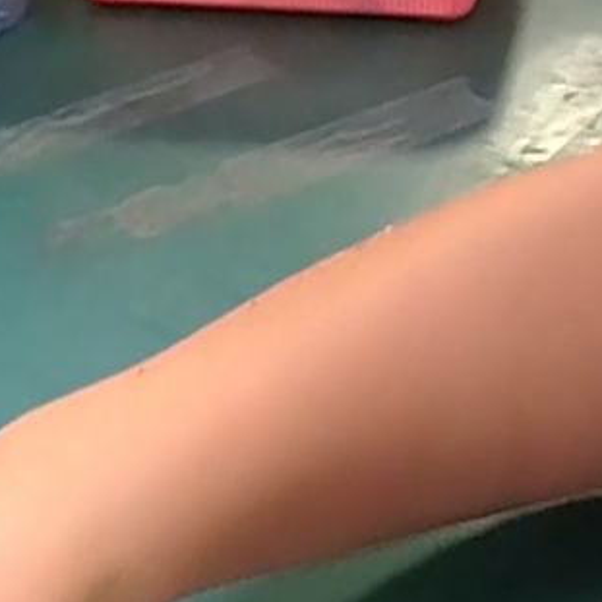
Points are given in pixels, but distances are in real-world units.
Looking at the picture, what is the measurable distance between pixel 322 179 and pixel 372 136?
0.129 feet

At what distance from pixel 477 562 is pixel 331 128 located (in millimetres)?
271

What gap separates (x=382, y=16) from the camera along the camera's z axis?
61.8 cm

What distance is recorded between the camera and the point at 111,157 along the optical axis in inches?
19.88

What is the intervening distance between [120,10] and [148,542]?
0.494 m

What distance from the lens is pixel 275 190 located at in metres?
0.484

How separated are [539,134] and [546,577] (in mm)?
262

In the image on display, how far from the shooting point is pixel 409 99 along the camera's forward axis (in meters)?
0.538

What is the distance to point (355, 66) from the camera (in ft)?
1.899

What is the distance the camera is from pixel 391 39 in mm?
606

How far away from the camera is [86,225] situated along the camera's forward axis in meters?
0.459

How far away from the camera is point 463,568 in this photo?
304 millimetres

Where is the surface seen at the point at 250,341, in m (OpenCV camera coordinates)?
(-0.011, 0.009, 0.242)

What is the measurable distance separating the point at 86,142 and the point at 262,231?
0.370 feet

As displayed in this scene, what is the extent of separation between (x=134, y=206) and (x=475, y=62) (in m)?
0.207

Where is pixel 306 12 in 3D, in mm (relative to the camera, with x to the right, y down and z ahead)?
(3, -167, 623)

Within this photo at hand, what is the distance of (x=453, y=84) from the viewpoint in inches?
21.66

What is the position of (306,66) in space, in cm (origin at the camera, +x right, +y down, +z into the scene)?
(0.3, -12.7, 58.2)
